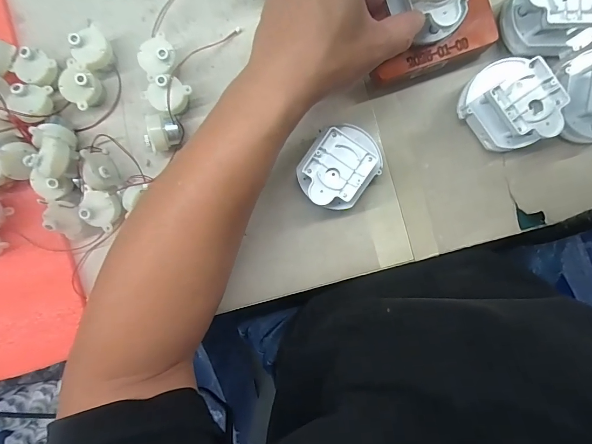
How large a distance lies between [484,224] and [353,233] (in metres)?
0.12

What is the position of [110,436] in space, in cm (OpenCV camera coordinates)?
(-10.4, 12.0, 19.3)

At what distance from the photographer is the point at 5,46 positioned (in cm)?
29.5

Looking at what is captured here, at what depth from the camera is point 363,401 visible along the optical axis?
0.766ft

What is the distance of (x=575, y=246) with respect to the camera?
0.76 meters

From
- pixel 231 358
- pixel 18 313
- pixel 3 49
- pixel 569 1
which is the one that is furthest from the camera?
pixel 231 358

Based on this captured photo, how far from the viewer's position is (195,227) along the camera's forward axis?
217 mm

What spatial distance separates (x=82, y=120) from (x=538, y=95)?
0.39m

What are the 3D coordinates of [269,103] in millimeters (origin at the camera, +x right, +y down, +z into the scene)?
(-16, -71, 206)

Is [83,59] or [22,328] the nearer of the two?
[83,59]

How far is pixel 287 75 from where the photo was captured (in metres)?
0.20

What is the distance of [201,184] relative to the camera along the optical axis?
8.18 inches

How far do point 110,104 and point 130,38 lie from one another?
0.210 ft

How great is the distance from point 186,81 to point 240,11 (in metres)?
0.08

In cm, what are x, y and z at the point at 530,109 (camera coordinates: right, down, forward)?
(17.9, -8.6, 26.2)

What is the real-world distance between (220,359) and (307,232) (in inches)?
23.89

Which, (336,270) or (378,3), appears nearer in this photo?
(378,3)

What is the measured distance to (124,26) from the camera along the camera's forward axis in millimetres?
317

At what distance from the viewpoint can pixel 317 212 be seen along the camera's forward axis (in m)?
0.32

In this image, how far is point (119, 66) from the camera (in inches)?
12.56

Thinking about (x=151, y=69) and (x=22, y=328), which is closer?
(x=151, y=69)

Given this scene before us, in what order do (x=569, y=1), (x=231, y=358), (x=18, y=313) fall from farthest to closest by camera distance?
1. (x=231, y=358)
2. (x=18, y=313)
3. (x=569, y=1)

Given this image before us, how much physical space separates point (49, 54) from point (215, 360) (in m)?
0.68
